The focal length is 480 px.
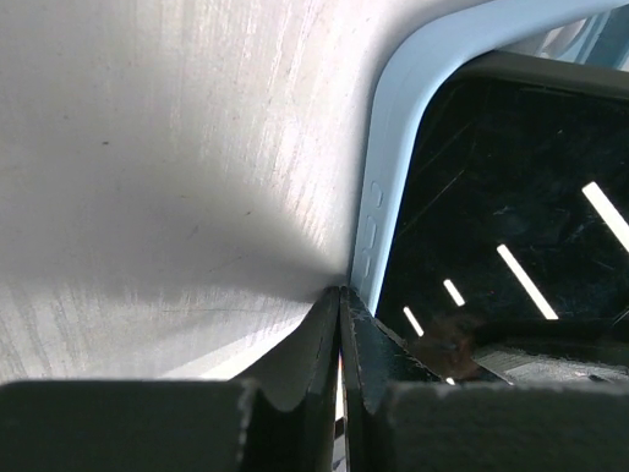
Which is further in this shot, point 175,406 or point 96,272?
point 96,272

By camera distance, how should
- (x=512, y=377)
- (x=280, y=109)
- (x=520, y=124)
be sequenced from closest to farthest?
(x=280, y=109) → (x=520, y=124) → (x=512, y=377)

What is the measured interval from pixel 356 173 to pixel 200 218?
3.7cm

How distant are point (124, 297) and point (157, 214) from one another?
0.064ft

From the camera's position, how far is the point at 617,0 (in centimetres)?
9.7

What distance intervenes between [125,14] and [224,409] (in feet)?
0.138

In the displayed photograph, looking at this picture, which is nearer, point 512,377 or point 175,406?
point 175,406

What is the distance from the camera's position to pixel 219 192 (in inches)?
3.07

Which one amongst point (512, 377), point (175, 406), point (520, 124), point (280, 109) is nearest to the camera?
point (175, 406)

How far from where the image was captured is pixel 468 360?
0.163 m

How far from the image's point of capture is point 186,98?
0.205ft

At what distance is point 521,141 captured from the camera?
9.7cm

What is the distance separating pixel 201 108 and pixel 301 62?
16mm

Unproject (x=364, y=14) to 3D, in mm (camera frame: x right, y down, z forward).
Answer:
(8, -34, 72)

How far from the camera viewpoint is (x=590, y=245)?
0.391 ft

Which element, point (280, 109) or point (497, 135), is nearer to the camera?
point (280, 109)

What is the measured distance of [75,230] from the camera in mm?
68

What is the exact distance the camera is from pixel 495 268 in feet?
0.426

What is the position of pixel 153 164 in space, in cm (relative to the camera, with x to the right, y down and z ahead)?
(-2.2, -1.0, 6.8)

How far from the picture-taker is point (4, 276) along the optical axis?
0.067 metres

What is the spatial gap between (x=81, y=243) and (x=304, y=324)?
5.3 cm

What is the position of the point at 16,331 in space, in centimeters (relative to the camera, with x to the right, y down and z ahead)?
(-4.6, 1.5, 7.6)
